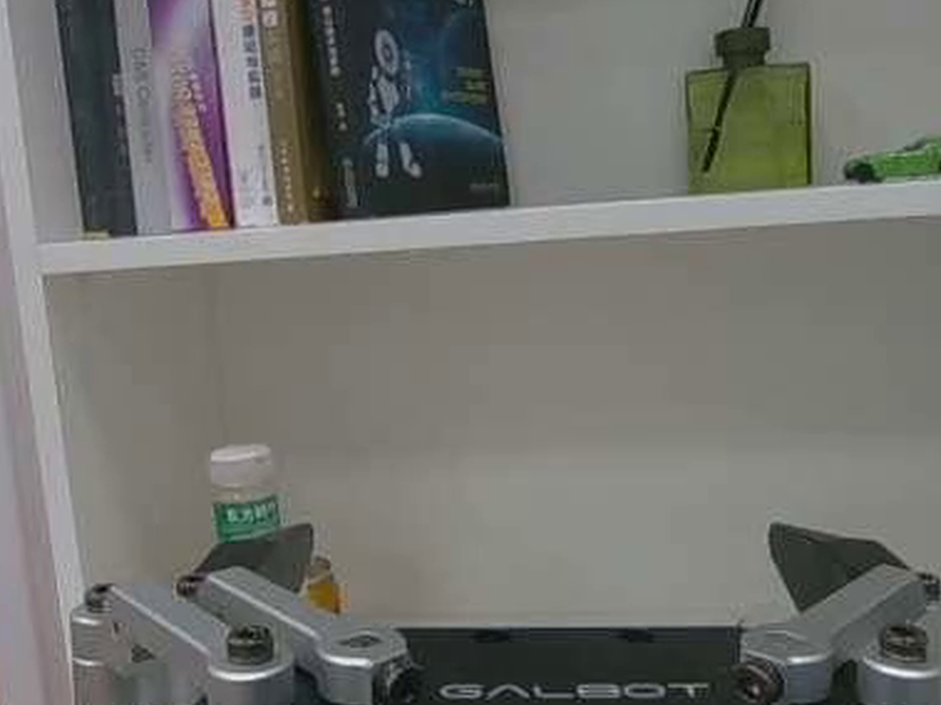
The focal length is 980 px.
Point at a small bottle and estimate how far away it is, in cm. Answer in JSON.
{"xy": [237, 467], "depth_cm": 61.6}
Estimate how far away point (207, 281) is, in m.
0.764
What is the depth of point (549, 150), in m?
0.767
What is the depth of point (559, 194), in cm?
73.2
